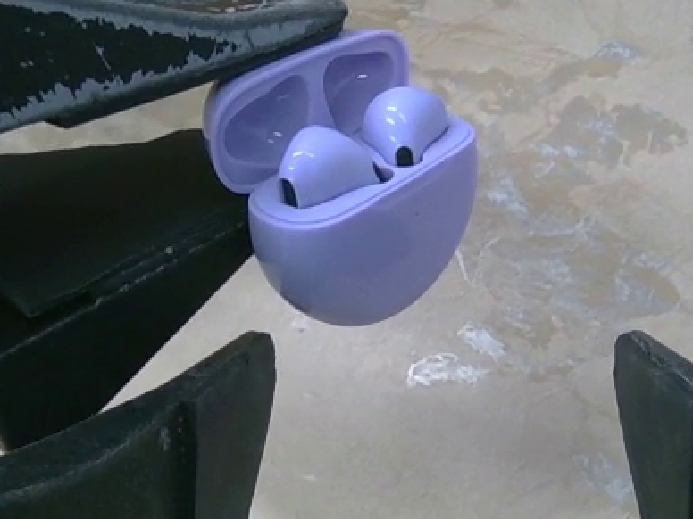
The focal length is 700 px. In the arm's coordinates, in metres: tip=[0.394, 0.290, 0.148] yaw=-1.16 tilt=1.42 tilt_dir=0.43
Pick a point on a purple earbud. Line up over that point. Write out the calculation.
Purple earbud: pixel (408, 120)
Going straight down, the gripper lands at: (444, 347)
Gap right in the image ≈ -0.001 m
Gap up in the image ≈ 0.025 m
Image right, in the arm's axes = (cos(yaw), sin(yaw)) = (cos(-1.16), sin(-1.16)) = (0.399, -0.917)
Image up, in the arm's axes = (-sin(yaw), cos(yaw)) = (0.917, 0.399)
Move = gap right × image right + gap up × image up = -0.001 × (0.399, -0.917) + 0.025 × (0.917, 0.399) = (0.023, 0.011) m
Target = tip + move = (0.394, 0.290) + (0.023, 0.011) = (0.417, 0.301) m
Length of the move = √(0.023² + 0.011²) = 0.025 m
Already lined up (within 0.02 m)? 0.025 ≥ 0.02, so no
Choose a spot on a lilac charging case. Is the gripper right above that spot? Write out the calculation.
Lilac charging case: pixel (352, 259)
Going straight down, the gripper lands at: (444, 347)
Gap right in the image ≈ -0.010 m
Gap up in the image ≈ -0.001 m
Image right, in the arm's axes = (cos(yaw), sin(yaw)) = (cos(-1.16), sin(-1.16)) = (0.399, -0.917)
Image up, in the arm's axes = (-sin(yaw), cos(yaw)) = (0.917, 0.399)
Move = gap right × image right + gap up × image up = -0.010 × (0.399, -0.917) + (-0.001) × (0.917, 0.399) = (-0.005, 0.009) m
Target = tip + move = (0.394, 0.290) + (-0.005, 0.009) = (0.389, 0.299) m
Length of the move = √((-0.005)² + 0.009²) = 0.010 m
Lined up (within 0.02 m)? 0.010 < 0.02, so yes
